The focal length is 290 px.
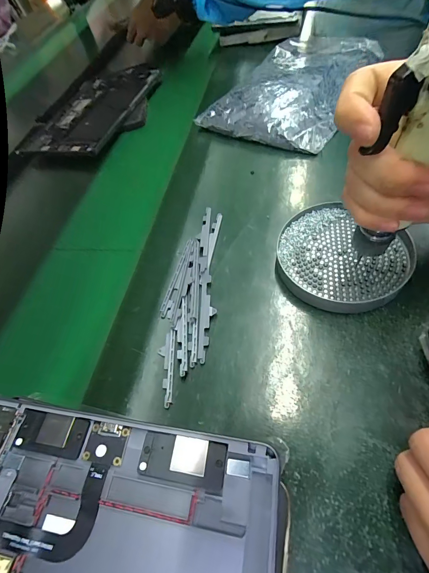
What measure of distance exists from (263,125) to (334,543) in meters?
0.417

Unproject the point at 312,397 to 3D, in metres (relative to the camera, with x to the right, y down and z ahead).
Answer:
(0.073, 0.083, 0.218)

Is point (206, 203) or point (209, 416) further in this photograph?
point (206, 203)

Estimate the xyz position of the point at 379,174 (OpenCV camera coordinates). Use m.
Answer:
(0.095, -0.065, 0.169)

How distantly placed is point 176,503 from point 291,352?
14.2cm

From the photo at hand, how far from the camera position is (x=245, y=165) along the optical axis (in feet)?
1.235

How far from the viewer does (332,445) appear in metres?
0.200

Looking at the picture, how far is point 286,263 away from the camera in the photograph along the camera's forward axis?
275 millimetres

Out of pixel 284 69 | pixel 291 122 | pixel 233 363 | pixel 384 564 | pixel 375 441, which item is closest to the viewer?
pixel 384 564

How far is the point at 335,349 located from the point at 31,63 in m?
1.230

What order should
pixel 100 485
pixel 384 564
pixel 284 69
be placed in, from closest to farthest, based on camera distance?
1. pixel 100 485
2. pixel 384 564
3. pixel 284 69

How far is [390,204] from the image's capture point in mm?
177

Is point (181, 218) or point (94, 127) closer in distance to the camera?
point (181, 218)

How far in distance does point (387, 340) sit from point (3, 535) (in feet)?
0.858

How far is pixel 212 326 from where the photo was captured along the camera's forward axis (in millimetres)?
261

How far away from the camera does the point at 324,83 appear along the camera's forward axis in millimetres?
395

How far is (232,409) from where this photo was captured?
223 millimetres

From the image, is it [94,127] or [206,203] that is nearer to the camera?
[206,203]

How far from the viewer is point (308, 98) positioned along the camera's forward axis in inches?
15.11

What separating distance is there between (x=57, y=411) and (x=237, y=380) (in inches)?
5.12

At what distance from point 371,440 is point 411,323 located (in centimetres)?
9.7

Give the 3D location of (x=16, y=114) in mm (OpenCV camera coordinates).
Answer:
(-686, -596, 1011)

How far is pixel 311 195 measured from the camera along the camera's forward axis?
32.8 cm
